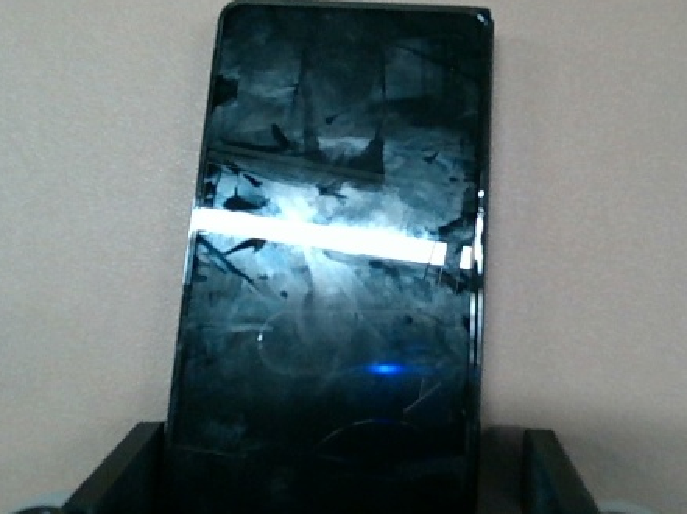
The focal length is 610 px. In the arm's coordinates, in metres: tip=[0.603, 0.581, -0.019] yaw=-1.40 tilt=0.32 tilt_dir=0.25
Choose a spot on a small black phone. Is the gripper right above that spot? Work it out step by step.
Small black phone: pixel (320, 454)
Spot straight below the gripper: (352, 441)
Error right in the image ≈ -0.006 m
Error up in the image ≈ 0.001 m
Image right, in the arm's axes = (cos(yaw), sin(yaw)) = (cos(-1.40), sin(-1.40)) = (0.170, -0.985)
Image up, in the arm's axes = (-sin(yaw), cos(yaw)) = (0.985, 0.170)
Move = error right × image right + error up × image up = -0.006 × (0.170, -0.985) + 0.001 × (0.985, 0.170) = (0.000, 0.006) m
Goal = tip + move = (0.603, 0.581) + (0.000, 0.006) = (0.603, 0.587) m
Distance to move = √(0.000² + 0.006²) = 0.006 m
Lined up (within 0.02 m)? 0.006 < 0.02, so yes
